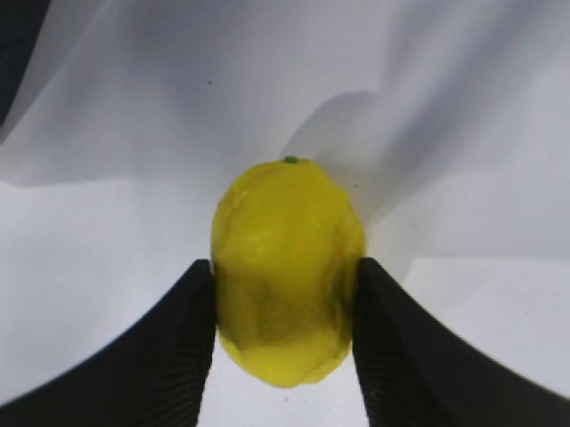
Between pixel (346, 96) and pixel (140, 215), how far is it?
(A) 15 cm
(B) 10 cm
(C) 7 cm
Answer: (B) 10 cm
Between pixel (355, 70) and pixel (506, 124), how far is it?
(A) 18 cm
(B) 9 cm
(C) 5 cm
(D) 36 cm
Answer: (C) 5 cm
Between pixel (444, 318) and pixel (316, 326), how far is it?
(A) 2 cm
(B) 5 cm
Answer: (B) 5 cm
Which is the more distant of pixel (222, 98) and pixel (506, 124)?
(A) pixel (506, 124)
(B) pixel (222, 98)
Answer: (B) pixel (222, 98)
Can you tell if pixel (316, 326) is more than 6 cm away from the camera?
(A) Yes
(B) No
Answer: (A) Yes
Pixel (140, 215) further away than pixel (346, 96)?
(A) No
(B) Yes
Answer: (B) Yes
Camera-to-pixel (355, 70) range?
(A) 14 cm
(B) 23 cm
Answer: (A) 14 cm
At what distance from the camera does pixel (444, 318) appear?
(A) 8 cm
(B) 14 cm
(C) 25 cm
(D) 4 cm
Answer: (B) 14 cm
